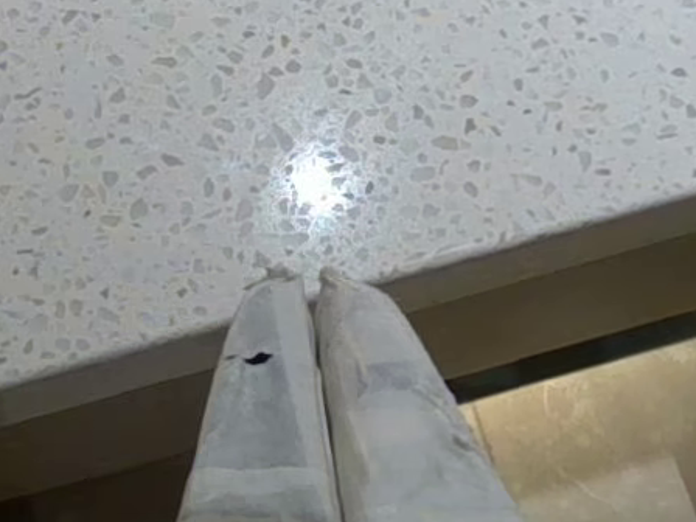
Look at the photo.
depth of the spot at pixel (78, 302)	8.8in.
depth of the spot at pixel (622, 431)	34.1in.
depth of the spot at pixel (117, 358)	8.8in.
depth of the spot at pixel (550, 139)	9.7in.
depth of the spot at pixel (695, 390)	34.9in.
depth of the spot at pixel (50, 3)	9.8in.
